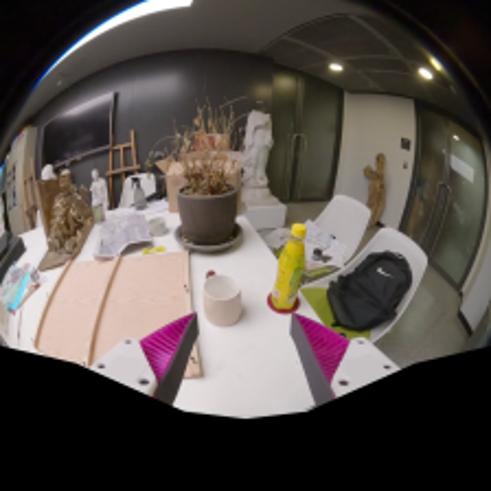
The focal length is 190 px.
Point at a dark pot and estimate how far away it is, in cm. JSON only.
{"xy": [207, 220], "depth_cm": 63.2}
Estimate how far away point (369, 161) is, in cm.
282.8
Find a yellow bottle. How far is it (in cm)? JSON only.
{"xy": [292, 259], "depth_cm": 39.4}
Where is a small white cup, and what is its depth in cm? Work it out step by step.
Pixel: (222, 303)
Opposite edges: (204, 300), (240, 300)
Size in the image = 240 - 204 = 36 px
Physical size ≈ 7.5 cm
Distance from the camera = focal length * physical size / size in the image = 190 * 7.5 / 36 = 39.6 cm
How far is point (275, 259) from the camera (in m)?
0.67
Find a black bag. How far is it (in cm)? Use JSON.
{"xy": [367, 297], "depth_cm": 73.3}
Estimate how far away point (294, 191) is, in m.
3.52
